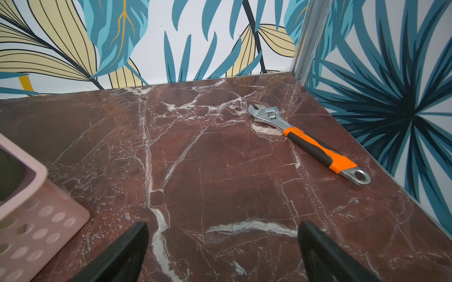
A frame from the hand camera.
Question: Please say if the basket near column 43, row 217 is on the left or right of the tool.
Answer: Left.

Question: In this picture, how far from the camera is the basket near column 43, row 217?
Answer: 5.4 inches.

